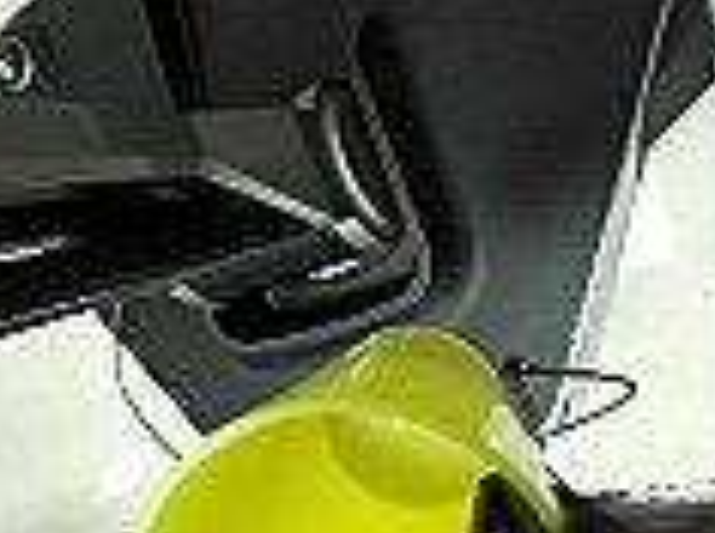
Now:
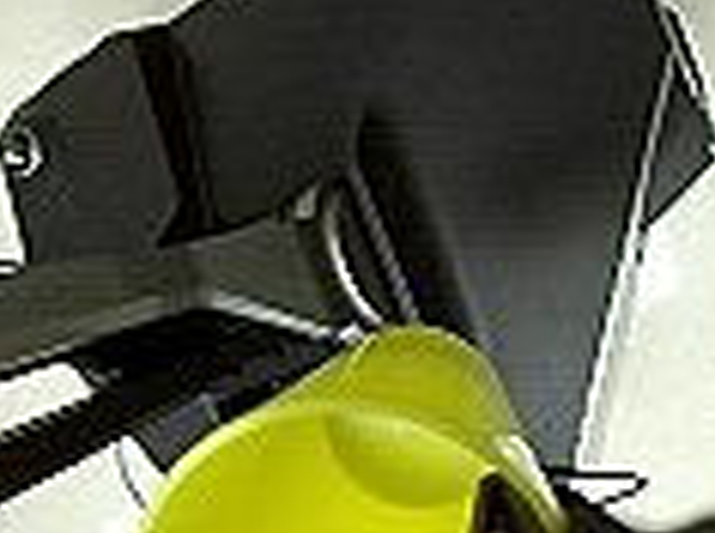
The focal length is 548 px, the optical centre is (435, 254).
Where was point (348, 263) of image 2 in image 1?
[348, 158]
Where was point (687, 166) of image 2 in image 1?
[691, 76]
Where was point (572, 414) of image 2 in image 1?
[566, 316]
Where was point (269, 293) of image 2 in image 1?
[269, 173]
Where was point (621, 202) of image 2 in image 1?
[623, 102]
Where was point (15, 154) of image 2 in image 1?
[7, 64]
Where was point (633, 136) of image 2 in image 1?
[638, 33]
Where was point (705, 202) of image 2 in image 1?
[705, 135]
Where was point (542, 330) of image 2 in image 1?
[539, 232]
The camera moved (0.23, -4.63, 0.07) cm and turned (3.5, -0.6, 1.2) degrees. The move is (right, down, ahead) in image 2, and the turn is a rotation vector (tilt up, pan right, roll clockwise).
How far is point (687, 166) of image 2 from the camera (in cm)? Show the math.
Match in image 1: (691, 76)
Lens distortion: small
With the camera's turn undone = (691, 76) rotated by (-3.5, 0.6, -1.2) degrees = (690, 106)
Shift in y = 106 - 166 = -60 px
Pixels from centre = 106 - 254 = -148 px
Depth = (focal length * move down - pixels from centre * move ahead) / shift = (548 * (-4.63) - (-148) * 0.07) / (-60) = (-2537.24 - (-10.36)) / (-60) = -2526.88 / (-60) = 42.1 cm
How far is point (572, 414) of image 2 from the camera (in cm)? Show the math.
Match in image 1: (566, 316)
Lens distortion: small
With the camera's turn undone = (566, 316) rotated by (-3.5, 0.6, -1.2) degrees = (575, 348)
Shift in y = 348 - 414 = -66 px
Pixels from centre = 348 - 254 = 94 px
Depth = (focal length * move down - pixels from centre * move ahead) / shift = (548 * (-4.63) - 94 * 0.07) / (-66) = (-2537.24 - 6.58) / (-66) = -2543.82 / (-66) = 38.5 cm
